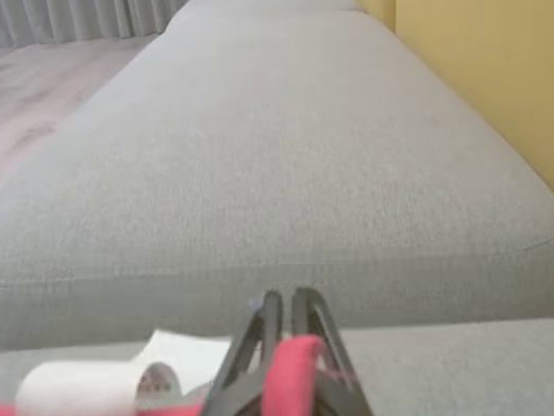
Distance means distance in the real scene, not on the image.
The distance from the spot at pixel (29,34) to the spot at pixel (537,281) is 3.650 meters.
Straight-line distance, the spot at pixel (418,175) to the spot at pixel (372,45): 0.511 meters.
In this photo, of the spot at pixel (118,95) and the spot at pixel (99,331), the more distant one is the spot at pixel (118,95).
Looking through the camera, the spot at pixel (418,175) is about 0.451 meters away.
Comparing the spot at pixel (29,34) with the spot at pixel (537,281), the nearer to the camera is the spot at pixel (537,281).
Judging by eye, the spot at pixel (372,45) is 0.900 meters from the camera.
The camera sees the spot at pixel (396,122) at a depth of 0.551 meters.
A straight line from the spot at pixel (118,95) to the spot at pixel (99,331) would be 0.433 meters long.
